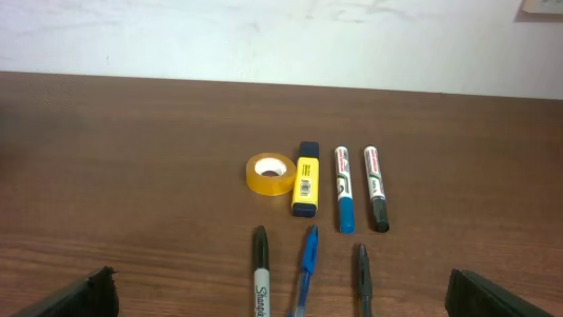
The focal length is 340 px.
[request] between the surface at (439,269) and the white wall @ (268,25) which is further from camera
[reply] the white wall @ (268,25)
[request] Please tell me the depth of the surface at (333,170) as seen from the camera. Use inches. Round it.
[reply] approx. 16 in
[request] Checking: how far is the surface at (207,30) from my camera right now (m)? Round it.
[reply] approx. 0.58 m
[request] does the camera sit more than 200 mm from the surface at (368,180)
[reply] yep
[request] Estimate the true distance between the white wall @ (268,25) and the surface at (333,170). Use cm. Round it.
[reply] approx. 29 cm
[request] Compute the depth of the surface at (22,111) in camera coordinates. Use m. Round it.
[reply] approx. 0.51 m
